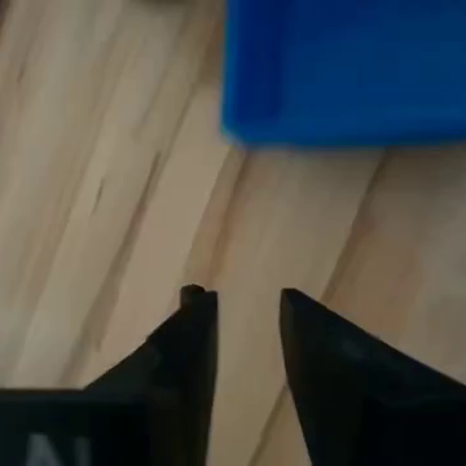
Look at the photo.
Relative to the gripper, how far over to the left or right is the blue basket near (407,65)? right 3.8 inches
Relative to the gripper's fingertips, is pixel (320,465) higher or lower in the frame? lower
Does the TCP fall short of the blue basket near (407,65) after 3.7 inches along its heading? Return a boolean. true
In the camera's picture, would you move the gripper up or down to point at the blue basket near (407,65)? up
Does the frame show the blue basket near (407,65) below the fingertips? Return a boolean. false
